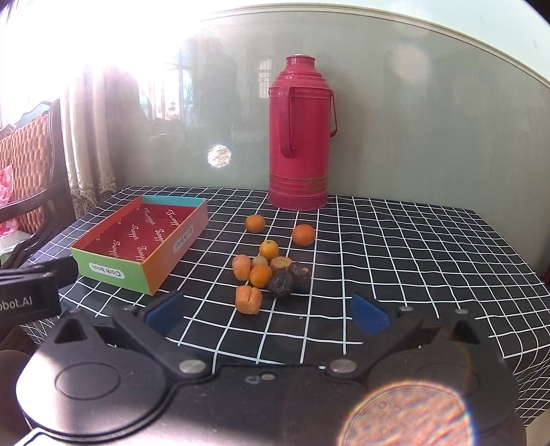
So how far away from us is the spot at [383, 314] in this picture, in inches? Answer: The depth is 3.6 inches.
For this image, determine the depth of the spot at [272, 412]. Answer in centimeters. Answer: It's about 4.2 centimeters away.
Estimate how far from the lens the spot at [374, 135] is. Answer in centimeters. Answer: The camera is 60.6 centimeters from the spot at [374, 135].
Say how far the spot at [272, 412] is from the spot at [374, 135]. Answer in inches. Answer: The distance is about 27.4 inches.
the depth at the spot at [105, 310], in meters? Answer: Depth: 0.292 meters.
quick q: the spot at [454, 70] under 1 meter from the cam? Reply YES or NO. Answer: YES
